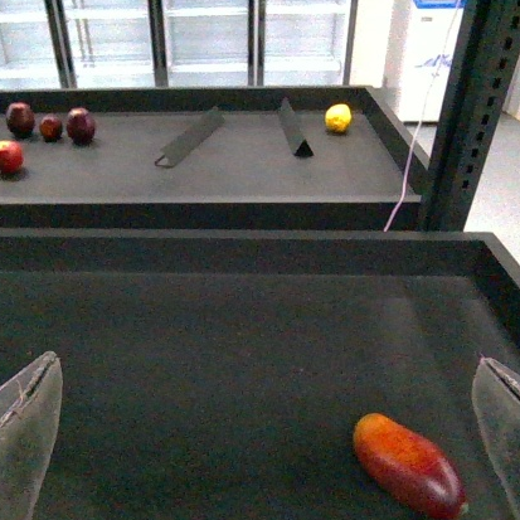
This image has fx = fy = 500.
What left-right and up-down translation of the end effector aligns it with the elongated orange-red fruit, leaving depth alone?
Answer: right by 16.7 cm / down by 34.0 cm
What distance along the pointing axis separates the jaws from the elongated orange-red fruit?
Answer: 24.3 cm
